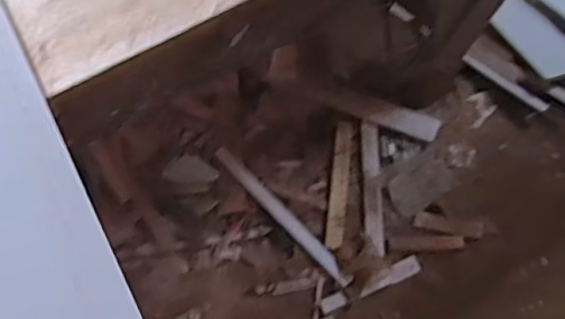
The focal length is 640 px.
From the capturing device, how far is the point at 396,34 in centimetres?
211.6

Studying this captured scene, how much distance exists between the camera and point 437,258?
1.686m

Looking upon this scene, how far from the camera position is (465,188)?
177.6 centimetres

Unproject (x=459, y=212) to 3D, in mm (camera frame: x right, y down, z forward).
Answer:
(480, 145, 1744)

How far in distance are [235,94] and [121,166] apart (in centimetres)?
41.3

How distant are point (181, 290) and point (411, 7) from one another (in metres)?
1.111

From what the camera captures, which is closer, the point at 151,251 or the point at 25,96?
the point at 25,96

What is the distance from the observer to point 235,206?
1.782 metres

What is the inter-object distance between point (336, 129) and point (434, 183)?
329 mm

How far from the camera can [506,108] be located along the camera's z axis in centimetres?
192.6

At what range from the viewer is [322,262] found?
5.546 feet

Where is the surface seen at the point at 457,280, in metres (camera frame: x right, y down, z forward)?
(0.454, 0.312, 1.658)

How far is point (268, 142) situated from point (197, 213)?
319mm

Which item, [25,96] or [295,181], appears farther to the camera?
[295,181]

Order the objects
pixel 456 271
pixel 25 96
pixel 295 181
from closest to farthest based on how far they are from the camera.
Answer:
pixel 25 96 → pixel 456 271 → pixel 295 181

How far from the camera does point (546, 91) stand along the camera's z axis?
187.2 centimetres

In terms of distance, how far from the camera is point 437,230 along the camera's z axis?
173.9 centimetres

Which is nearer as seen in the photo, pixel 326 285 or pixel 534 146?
pixel 326 285

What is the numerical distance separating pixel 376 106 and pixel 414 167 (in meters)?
0.221

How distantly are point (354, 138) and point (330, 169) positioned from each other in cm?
12.7

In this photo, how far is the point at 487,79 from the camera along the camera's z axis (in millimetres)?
1931

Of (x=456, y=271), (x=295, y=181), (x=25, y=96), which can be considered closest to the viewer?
(x=25, y=96)

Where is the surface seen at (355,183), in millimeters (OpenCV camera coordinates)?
(207, 68, 1803)
